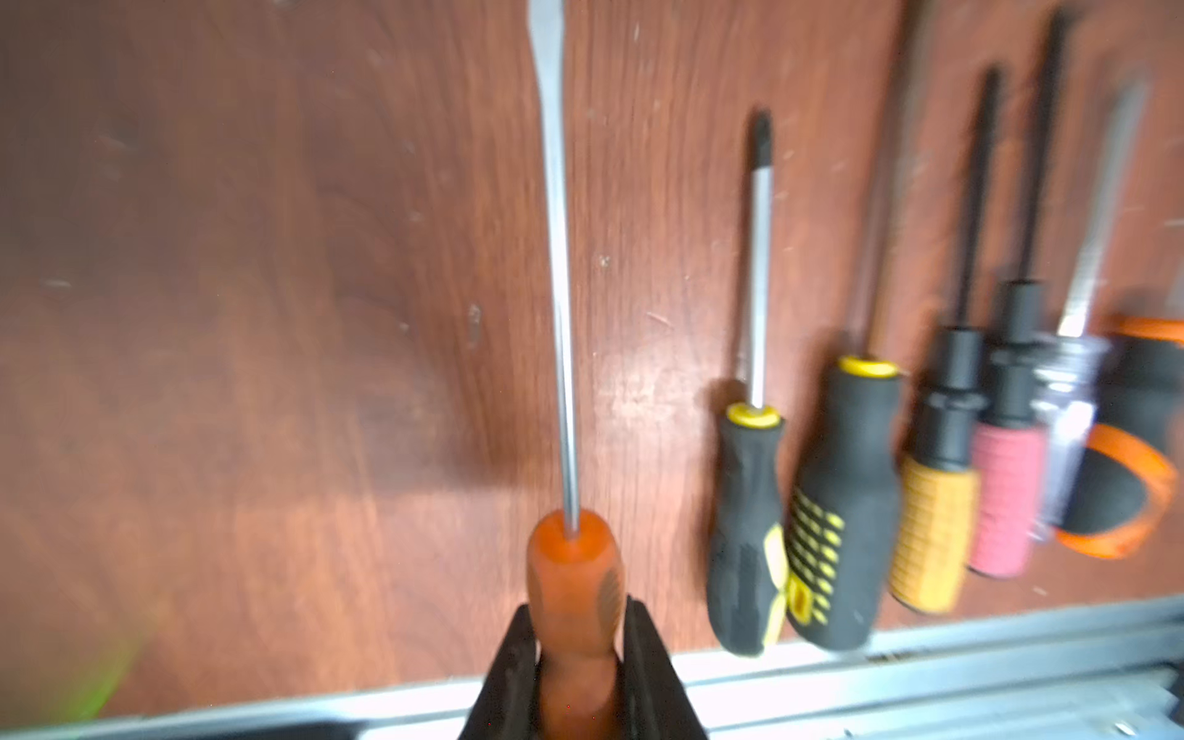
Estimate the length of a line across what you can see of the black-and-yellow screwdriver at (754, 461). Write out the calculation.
Physical size: about 13.9 cm
Edges: (742, 655), (772, 172)
Size in pixels = sqrt((772 - 742)^2 + (655 - 172)^2) = 484 px
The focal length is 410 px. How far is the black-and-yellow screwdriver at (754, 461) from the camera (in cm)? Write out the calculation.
Depth = focal length * physical size / size in pixels = 410 * 13.9 / 484 = 11.8 cm
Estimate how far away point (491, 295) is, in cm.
11.3
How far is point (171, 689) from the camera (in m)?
0.142
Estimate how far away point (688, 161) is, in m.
0.108
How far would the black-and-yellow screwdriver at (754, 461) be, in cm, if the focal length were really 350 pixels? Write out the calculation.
Depth = focal length * physical size / size in pixels = 350 * 13.9 / 484 = 10.1 cm
